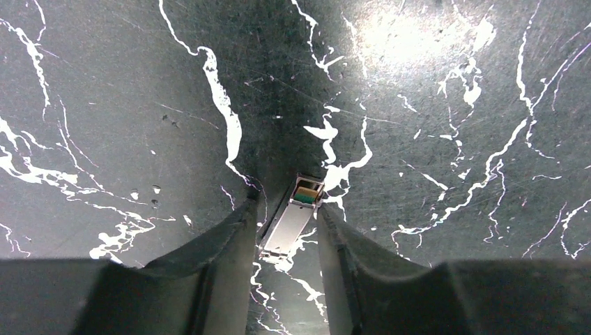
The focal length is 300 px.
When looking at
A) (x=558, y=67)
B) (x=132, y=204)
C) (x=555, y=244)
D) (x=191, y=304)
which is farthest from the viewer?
(x=555, y=244)

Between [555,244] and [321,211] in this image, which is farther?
[555,244]

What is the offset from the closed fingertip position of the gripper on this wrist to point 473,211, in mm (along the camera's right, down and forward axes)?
(97, 3, 5)

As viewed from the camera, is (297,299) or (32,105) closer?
(32,105)

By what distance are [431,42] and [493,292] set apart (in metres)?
0.091

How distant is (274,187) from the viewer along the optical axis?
0.141 metres

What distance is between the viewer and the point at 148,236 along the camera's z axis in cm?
16.4

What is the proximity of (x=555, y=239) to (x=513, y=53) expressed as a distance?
0.131 metres

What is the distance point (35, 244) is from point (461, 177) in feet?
0.749

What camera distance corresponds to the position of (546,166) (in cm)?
13.6

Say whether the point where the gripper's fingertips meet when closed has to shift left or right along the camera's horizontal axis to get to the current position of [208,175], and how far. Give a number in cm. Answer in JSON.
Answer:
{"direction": "left", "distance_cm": 3.4}

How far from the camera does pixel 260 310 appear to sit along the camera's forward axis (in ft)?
0.739

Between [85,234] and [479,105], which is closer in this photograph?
[479,105]

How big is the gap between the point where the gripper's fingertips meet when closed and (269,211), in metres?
0.009

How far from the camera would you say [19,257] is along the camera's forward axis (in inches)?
6.90

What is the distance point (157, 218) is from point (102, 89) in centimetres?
7.1

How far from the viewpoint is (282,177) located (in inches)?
5.41

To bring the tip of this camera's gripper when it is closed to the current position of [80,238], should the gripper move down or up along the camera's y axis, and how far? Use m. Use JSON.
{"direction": "down", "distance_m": 0.020}

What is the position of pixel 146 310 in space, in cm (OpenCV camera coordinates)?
(-1.9, 1.9, 4.0)

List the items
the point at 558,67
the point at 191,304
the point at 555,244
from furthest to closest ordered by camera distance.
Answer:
the point at 555,244
the point at 558,67
the point at 191,304

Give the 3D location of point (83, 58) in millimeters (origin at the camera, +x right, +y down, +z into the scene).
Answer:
(-70, -38, 101)

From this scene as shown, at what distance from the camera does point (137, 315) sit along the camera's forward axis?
3.8cm

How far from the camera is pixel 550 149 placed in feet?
0.424

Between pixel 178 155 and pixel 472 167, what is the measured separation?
130 millimetres

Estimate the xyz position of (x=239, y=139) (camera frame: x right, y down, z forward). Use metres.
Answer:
(-0.021, -0.013, 0.123)

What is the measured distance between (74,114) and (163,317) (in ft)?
0.340

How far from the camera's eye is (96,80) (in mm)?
106
